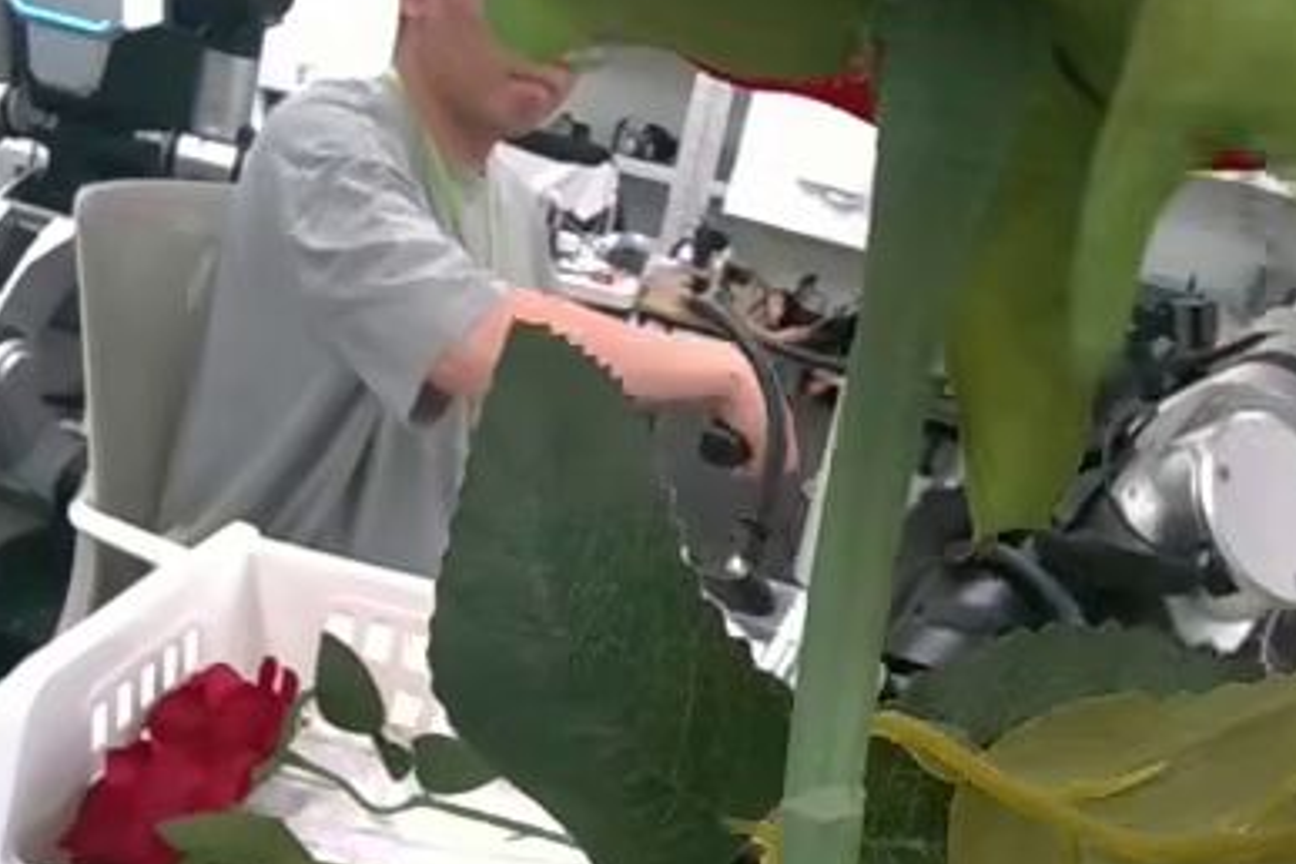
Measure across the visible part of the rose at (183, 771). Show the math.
True size: about 5.3 cm
Opposite edges: (145, 735), (223, 808)
Size in the image = sqrt((223 - 145)^2 + (808 - 735)^2) = 107 px
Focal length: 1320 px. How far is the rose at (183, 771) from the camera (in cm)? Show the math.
Distance = focal length * true size / size in the image = 1320 * 5.3 / 107 = 65.4 cm
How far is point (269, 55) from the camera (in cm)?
285.1
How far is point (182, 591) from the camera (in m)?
0.726
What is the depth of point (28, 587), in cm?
209.2
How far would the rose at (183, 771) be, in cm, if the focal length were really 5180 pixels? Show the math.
Distance = focal length * true size / size in the image = 5180 * 5.3 / 107 = 256.6 cm
